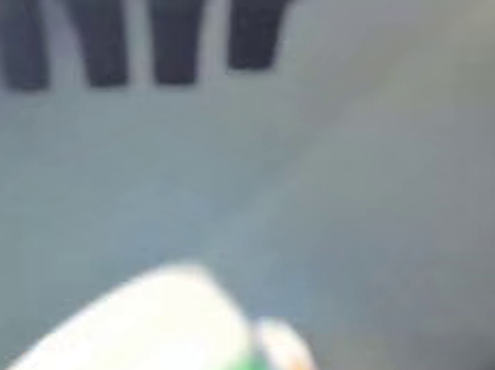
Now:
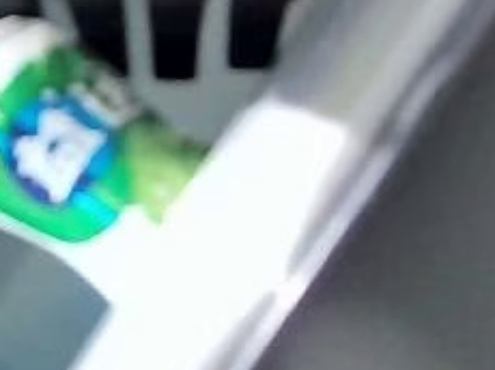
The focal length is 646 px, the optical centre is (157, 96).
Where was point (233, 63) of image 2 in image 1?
on the gripper
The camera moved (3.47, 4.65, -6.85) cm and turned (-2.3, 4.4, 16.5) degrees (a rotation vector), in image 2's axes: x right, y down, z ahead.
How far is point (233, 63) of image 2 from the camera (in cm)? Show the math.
Same point in image 1: it moves with the camera, so can't triangulate
Depth: about 12.7 cm
